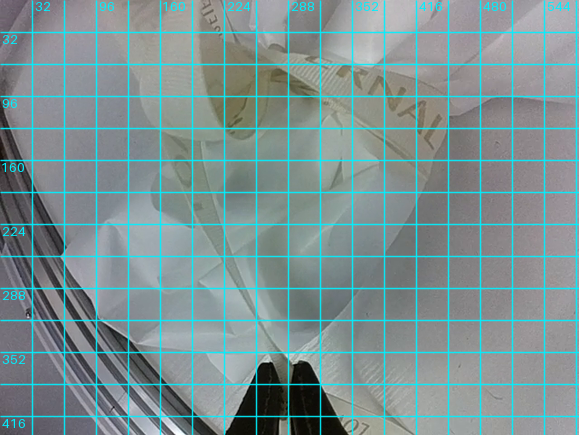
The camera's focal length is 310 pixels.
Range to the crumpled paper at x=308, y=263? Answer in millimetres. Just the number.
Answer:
100
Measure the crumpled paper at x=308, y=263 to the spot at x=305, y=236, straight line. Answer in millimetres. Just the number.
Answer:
9
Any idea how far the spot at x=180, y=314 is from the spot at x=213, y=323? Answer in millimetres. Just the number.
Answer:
14
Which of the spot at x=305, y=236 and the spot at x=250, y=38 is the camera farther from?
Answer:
spot at x=250, y=38
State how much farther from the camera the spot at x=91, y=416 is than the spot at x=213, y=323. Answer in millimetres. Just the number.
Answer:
93
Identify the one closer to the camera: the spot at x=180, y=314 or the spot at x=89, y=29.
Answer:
spot at x=180, y=314
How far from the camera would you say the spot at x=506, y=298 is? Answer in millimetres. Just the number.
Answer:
130
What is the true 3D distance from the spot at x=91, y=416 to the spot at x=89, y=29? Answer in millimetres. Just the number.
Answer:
362
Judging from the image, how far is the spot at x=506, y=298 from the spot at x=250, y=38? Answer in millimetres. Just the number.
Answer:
209
